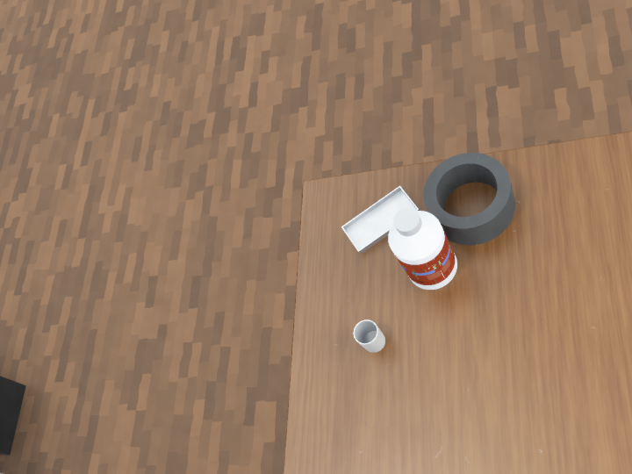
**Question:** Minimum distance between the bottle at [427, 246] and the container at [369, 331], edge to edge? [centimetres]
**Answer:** 7.4

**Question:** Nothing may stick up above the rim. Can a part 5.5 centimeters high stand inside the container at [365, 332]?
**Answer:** no

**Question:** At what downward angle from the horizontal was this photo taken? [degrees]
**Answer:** 56

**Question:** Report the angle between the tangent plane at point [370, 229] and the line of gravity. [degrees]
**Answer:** 90

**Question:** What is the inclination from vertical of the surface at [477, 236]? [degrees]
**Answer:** 0

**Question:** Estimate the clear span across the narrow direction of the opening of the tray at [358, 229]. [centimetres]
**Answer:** 4.5

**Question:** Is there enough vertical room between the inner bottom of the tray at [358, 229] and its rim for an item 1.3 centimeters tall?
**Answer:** no

